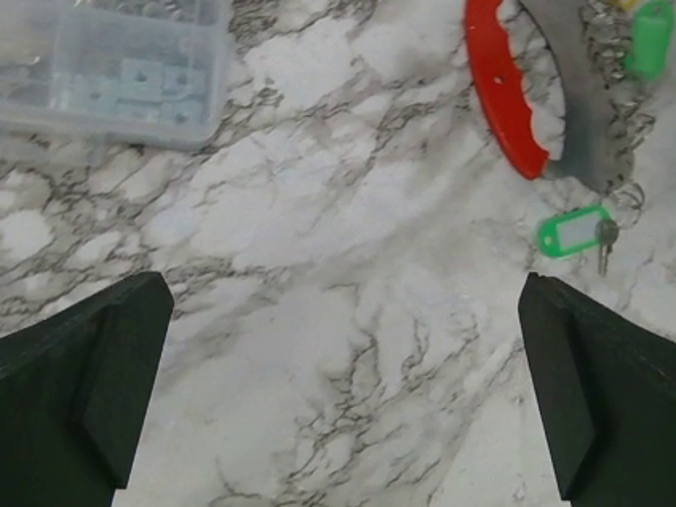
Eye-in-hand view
> Dragging the curved red fob to the left in the image: away from the centre or toward the centre?
[1] toward the centre
[2] away from the centre
1
> Counting sideways only, which of the green-tagged key seen at (656, 19) or the curved red fob sits farther from the left side of the frame?
[1] the curved red fob
[2] the green-tagged key
2
